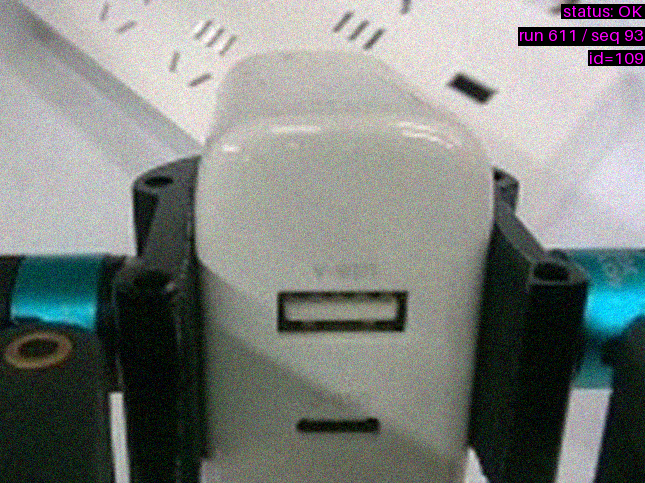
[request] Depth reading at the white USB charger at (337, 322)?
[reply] 4 in
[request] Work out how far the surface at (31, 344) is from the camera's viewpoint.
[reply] 3 in
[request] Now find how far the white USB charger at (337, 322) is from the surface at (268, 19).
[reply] 7 in
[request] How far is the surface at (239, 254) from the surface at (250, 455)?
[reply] 1 in
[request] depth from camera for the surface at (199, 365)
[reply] 4 in
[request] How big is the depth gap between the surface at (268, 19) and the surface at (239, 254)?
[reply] 6 in
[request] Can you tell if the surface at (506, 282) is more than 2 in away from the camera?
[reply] yes
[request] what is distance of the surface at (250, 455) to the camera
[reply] 4 in
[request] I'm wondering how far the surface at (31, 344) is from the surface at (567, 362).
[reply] 2 in
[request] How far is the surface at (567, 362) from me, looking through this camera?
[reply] 3 in
